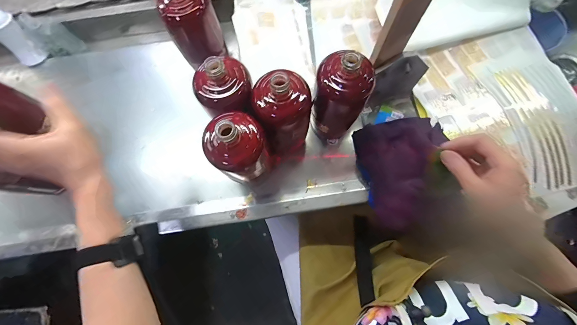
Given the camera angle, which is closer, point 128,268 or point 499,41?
point 128,268

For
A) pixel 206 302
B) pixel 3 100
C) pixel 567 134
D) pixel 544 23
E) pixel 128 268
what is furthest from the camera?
pixel 206 302

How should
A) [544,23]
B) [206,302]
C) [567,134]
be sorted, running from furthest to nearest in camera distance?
[206,302] > [544,23] > [567,134]

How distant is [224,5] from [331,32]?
23.4 centimetres

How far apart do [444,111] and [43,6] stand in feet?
2.929

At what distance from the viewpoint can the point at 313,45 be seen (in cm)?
53.3

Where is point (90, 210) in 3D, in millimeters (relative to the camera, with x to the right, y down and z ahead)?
(-242, 59, 302)

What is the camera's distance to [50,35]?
0.521 meters

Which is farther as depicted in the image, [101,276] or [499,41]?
[499,41]

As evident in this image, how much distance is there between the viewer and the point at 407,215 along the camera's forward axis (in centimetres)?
40.1

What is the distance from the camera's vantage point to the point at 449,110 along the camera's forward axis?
0.487 meters

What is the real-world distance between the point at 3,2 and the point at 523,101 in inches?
44.99

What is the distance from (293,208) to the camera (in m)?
0.446

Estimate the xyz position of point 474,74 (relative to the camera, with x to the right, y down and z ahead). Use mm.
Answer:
(373, -176, 497)

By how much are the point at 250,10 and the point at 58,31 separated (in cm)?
41.3

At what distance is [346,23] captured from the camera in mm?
539

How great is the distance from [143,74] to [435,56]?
2.102ft

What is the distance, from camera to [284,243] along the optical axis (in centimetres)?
63.1

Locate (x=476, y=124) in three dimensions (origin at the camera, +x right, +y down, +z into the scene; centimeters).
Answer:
(36.4, -7.3, 48.0)

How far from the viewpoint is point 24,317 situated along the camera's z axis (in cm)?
59.4

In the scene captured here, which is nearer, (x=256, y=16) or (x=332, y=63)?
(x=332, y=63)

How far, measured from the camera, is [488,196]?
12.22 inches

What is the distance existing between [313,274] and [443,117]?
1.356 ft
